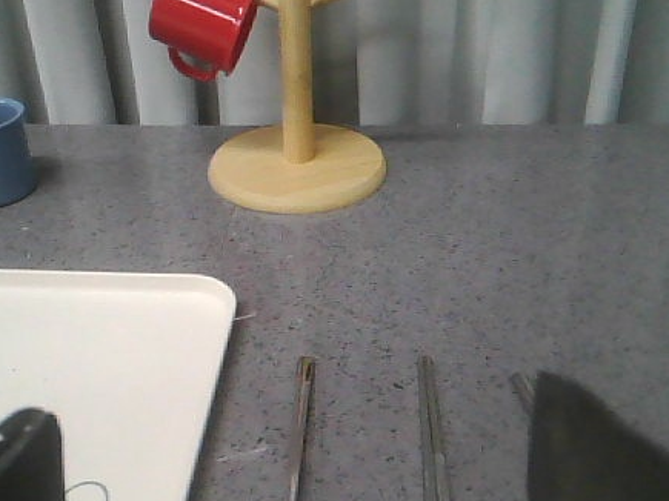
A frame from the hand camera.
Is the separation between the point at x=300, y=179 and the camera under 200mm? no
Is the separation between the point at x=457, y=318 and the camera under 300mm? no
Is the separation between the point at x=117, y=14 and the camera under 310mm? no
Is the separation between the point at x=471, y=146 and the camera under 1600mm? yes
Is the separation between the point at x=369, y=166 and the camera under 2000mm? yes
Is the separation between the point at x=462, y=111 and the camera under 430mm? no
If I'm looking through this camera, how far away is the point at x=485, y=423? 395mm
Could you tell me how far apart the point at x=300, y=179 and the point at x=369, y=166 really are? 59mm
